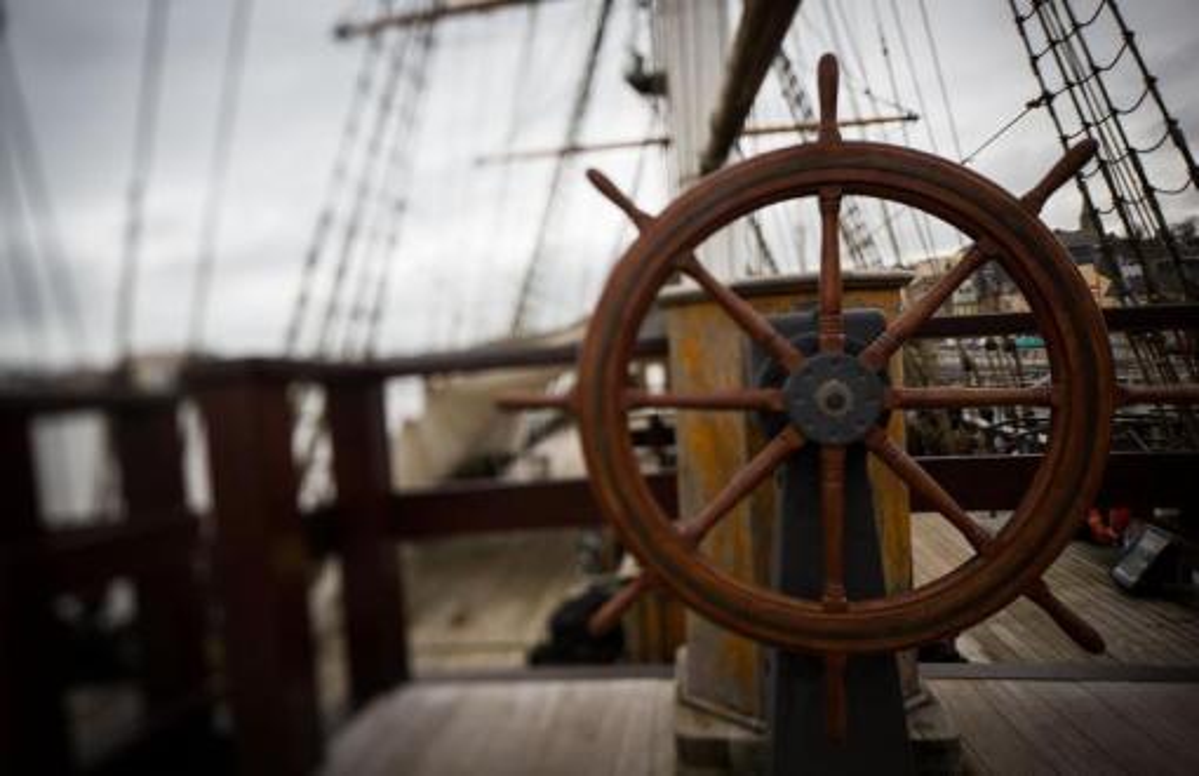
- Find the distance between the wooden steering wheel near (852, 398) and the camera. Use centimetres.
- The depth is 136.0 centimetres.
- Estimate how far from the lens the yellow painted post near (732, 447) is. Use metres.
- 1.821 metres, roughly.
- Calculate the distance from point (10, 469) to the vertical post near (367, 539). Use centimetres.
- I get 117.7 centimetres.
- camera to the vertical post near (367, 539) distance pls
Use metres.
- It's roughly 2.372 metres from the lens.
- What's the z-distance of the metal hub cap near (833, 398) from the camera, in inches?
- Maybe 53.7 inches.
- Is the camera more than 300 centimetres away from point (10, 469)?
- No.
